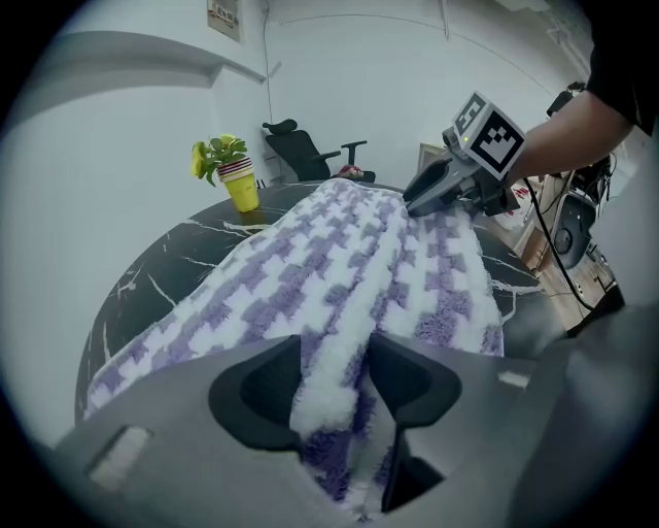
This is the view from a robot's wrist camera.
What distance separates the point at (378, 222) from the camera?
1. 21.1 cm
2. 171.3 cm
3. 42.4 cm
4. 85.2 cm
1
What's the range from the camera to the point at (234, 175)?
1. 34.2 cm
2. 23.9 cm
2
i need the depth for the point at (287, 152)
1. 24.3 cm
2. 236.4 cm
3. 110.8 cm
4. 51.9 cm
3
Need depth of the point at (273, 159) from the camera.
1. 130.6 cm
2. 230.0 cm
1
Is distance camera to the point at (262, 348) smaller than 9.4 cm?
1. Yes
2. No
1
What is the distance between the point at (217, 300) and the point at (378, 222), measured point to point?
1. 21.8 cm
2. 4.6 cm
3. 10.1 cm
1
